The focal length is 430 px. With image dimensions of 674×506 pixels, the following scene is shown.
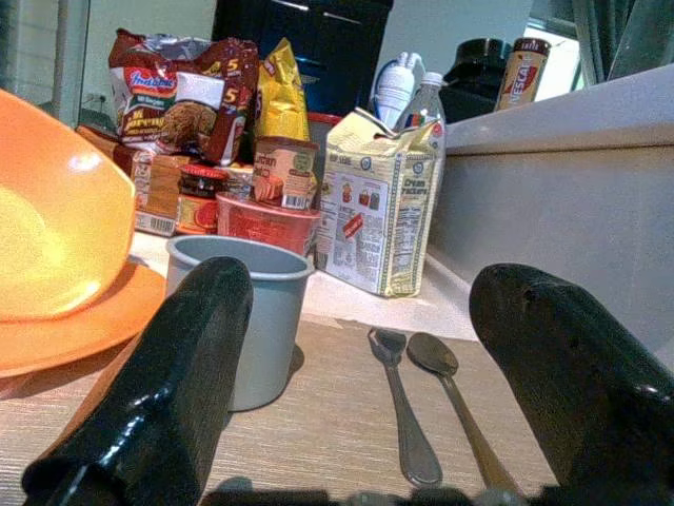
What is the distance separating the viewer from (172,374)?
60 mm

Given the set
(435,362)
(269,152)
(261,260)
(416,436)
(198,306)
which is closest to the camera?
(198,306)

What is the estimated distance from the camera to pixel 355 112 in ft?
1.89

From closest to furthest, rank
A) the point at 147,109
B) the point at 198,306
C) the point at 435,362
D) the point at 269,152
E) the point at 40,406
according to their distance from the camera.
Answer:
the point at 198,306 → the point at 40,406 → the point at 435,362 → the point at 269,152 → the point at 147,109

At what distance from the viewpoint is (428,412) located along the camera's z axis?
0.27m

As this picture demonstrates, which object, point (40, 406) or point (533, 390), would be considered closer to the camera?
point (533, 390)

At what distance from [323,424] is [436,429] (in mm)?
68

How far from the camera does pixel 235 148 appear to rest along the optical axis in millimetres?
565

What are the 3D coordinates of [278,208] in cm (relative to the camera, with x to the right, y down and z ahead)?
(-6.3, -4.3, 45.9)

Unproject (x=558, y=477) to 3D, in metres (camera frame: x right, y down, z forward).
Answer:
(0.040, 0.042, 0.078)

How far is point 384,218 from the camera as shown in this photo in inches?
18.92

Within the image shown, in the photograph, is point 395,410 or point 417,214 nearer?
point 395,410

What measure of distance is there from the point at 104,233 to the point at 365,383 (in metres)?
0.21

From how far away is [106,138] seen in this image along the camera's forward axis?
54.9cm

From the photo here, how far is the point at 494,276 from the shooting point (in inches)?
3.74

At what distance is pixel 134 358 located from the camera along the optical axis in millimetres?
63

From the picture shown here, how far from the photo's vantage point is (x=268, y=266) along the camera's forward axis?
0.27 metres

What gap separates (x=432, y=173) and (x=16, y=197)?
39.2 cm

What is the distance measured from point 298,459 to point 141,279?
21.0cm

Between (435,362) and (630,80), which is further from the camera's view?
(435,362)

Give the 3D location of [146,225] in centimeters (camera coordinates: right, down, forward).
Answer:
(-25.1, -3.0, 56.2)

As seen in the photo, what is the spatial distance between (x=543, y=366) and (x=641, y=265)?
250 mm

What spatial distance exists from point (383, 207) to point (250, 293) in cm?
38.6
